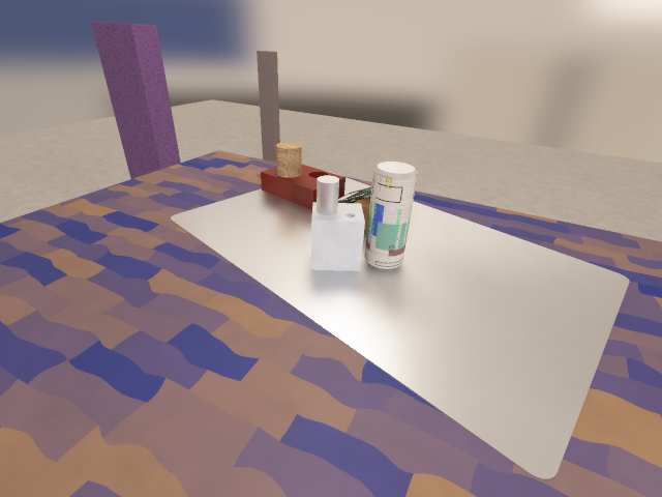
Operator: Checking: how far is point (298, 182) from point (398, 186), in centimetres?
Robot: ~26.9cm
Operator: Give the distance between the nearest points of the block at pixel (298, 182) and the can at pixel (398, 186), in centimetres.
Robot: ~16.3cm
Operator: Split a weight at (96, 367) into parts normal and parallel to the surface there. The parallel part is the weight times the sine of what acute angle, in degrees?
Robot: ~0°
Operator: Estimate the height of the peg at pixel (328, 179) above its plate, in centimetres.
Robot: ~4.2cm
